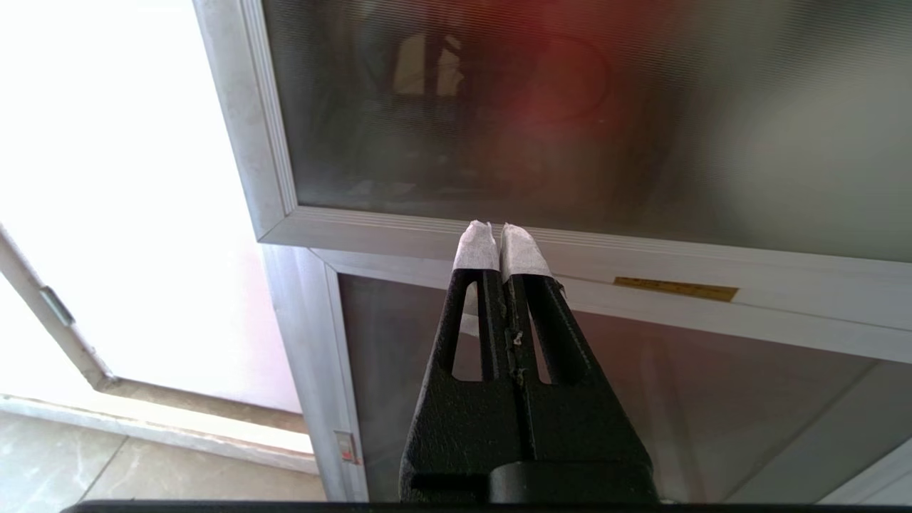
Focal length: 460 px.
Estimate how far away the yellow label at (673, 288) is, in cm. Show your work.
Physical size ≈ 10.0 cm
Opposite edges: (613, 283), (735, 295)
Size in the image = √((735 − 613)² + (295 − 283)²) = 123 px
Distance from the camera = focal length × physical size / size in the image = 460 × 10.0 / 123 = 37.4 cm
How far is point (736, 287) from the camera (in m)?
0.376
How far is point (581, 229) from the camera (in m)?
0.384
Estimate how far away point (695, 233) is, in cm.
36.4
